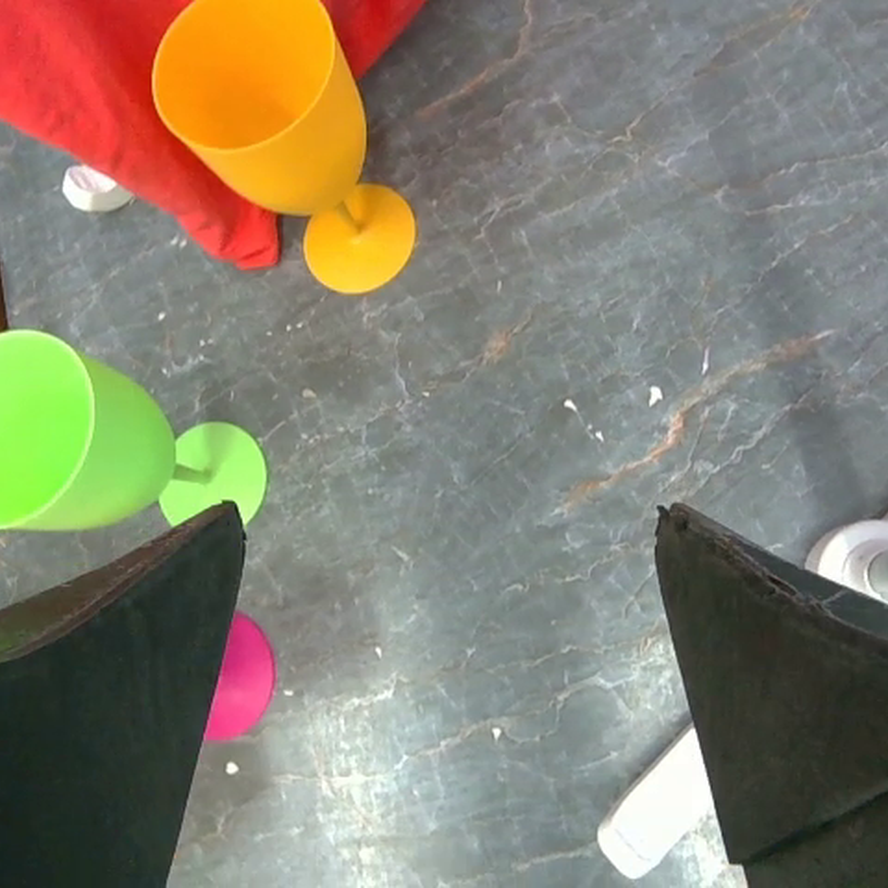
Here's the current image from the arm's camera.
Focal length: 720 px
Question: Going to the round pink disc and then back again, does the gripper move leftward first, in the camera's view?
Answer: yes

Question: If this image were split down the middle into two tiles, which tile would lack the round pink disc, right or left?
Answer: right

